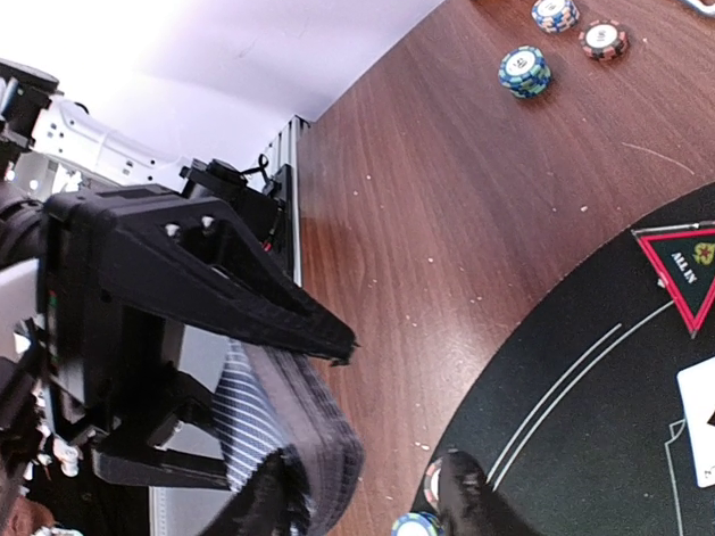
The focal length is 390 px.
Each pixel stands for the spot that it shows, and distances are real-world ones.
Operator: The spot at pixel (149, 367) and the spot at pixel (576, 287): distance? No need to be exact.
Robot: 23 centimeters
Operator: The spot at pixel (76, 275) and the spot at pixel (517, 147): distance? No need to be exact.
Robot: 29 centimeters
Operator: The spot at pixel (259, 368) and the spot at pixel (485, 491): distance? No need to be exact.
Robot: 6 centimeters
